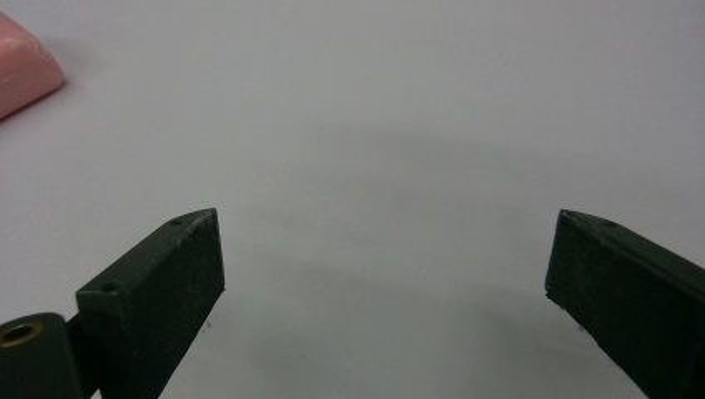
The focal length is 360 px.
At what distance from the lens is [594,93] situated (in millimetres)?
161

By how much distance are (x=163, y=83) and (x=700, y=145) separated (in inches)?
9.41

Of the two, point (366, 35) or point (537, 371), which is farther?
point (366, 35)

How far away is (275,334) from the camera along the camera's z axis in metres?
0.11

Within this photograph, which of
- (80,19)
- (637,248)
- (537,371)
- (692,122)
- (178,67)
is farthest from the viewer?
(80,19)

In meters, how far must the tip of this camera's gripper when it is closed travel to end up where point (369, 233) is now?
0.02

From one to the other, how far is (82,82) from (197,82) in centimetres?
6.3

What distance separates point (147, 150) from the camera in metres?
0.16

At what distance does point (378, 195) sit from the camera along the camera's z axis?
0.448 feet

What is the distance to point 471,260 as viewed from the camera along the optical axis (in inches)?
4.73

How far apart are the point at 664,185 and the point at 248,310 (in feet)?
0.51

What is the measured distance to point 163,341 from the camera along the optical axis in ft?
0.22

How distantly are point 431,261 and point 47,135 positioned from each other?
17.9 centimetres

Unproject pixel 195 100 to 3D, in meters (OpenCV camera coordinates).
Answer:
(-0.075, -0.047, 0.173)

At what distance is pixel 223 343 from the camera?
0.11m

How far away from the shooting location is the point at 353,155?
0.487ft

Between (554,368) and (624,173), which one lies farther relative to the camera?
(624,173)

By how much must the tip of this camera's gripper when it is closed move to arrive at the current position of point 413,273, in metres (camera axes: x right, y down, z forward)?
(0.011, 0.018, 0.006)

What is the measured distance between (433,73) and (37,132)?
18.8 centimetres

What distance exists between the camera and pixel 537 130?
151 millimetres

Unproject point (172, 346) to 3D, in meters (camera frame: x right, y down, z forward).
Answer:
(-0.034, 0.028, 0.069)

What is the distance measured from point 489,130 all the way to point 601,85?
0.203 feet

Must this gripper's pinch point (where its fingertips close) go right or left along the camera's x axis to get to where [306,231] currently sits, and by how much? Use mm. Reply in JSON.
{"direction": "left", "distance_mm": 25}

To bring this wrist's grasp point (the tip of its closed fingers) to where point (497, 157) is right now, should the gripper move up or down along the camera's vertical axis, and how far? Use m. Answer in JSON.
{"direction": "up", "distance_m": 0.023}

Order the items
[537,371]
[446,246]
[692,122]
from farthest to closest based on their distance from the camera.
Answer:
[692,122] > [446,246] > [537,371]

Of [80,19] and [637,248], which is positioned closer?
[637,248]

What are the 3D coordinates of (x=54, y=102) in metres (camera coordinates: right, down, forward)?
(-0.148, -0.048, 0.178)
